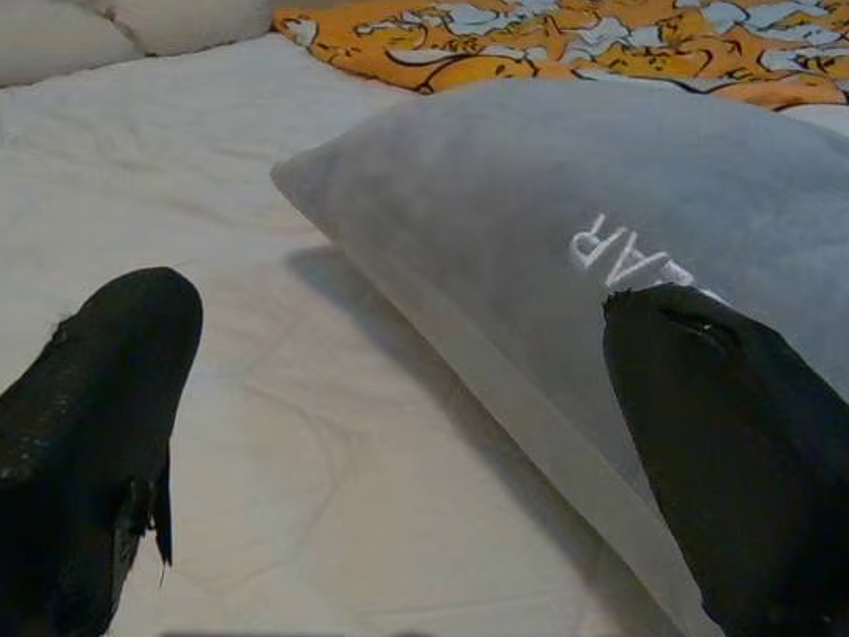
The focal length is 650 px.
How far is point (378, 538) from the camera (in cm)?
30.2
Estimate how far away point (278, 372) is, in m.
0.400
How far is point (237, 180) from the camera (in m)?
0.636
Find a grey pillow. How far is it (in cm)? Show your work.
Position in the image: (496, 204)
Edges: (490, 407), (800, 123)
Span in the image = √((800 - 490)² + (407 - 123)²) = 420 px
Actual span ≈ 19.2 cm
Distance = focal length · actual span / span in the image = 650 · 19.2 / 420 = 29.7 cm
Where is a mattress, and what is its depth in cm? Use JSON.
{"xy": [353, 499], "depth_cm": 32.1}
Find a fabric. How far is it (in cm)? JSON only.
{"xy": [760, 46], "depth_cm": 90.1}
